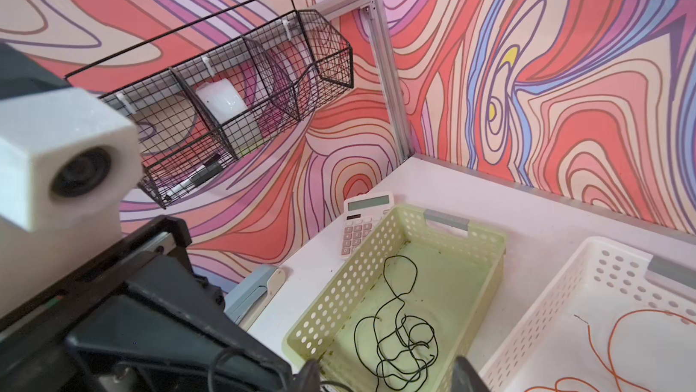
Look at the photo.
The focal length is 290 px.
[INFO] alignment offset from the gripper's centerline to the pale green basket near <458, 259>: 6 inches right, 8 inches down
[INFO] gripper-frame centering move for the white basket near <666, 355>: 13 inches right, 8 inches down
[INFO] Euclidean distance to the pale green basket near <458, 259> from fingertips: 17 inches
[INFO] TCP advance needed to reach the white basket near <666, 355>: 6 inches
